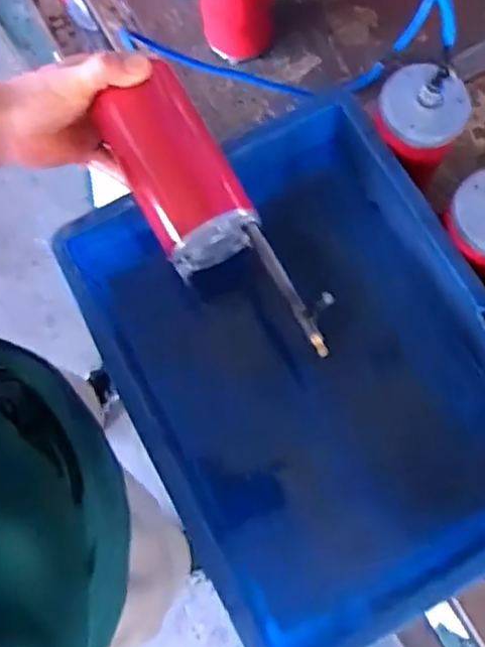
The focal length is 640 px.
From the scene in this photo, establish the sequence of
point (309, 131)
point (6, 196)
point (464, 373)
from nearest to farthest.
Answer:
point (309, 131) < point (464, 373) < point (6, 196)

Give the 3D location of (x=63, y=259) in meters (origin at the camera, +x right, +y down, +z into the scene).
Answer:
(-0.149, -0.054, 0.534)

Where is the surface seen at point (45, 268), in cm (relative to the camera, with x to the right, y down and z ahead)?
(-46.8, -13.2, 153.2)

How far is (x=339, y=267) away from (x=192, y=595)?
2.897ft

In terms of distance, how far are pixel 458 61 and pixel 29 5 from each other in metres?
1.39

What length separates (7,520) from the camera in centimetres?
35.7

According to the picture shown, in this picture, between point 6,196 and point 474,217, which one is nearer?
point 474,217

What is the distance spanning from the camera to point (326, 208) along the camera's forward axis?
0.65m

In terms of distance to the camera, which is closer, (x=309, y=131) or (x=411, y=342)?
(x=309, y=131)

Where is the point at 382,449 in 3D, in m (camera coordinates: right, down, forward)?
(0.156, 0.140, 0.716)

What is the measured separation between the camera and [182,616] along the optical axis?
1281mm

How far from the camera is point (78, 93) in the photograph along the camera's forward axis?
1.594 feet

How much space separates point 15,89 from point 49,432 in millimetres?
261

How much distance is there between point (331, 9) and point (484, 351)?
482 mm

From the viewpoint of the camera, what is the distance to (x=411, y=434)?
0.70 m

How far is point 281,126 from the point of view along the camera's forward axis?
54.8cm

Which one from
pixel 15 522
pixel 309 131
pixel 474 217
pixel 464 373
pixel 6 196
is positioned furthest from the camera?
pixel 6 196

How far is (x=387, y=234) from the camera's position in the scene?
0.66 metres

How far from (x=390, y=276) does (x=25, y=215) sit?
3.709ft

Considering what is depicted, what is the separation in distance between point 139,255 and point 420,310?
30.4cm

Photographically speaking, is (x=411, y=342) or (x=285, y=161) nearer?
(x=285, y=161)

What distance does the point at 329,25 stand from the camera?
769 mm

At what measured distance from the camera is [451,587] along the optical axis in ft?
1.53
